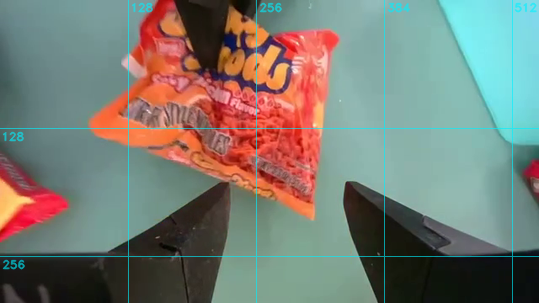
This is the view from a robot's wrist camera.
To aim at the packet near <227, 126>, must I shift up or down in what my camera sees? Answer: Up
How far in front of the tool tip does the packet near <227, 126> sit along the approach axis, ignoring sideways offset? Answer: 1.9 cm
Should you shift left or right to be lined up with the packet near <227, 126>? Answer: Left
